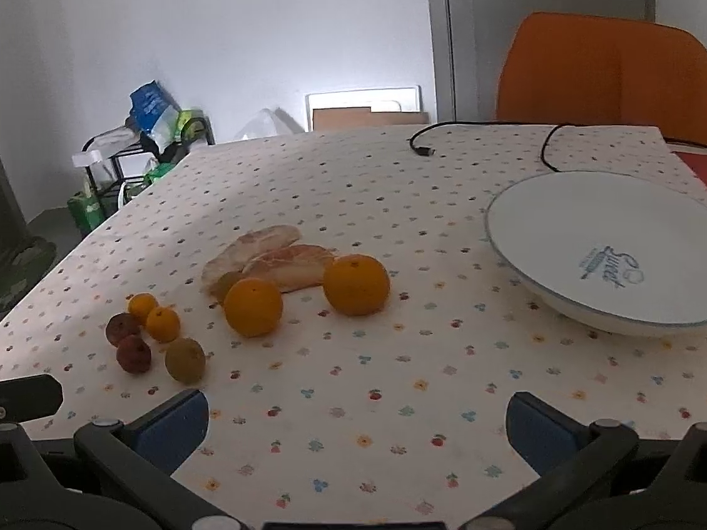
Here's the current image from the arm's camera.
What's the actual width across one of the fruits? Report lengths in centimetres.

4.0cm

Estimate how far from the lens the bowl is. Report lengths in centimetres.

28.6cm

From the camera, how far is the fruits? Report lengths in centimetres.

29.2cm

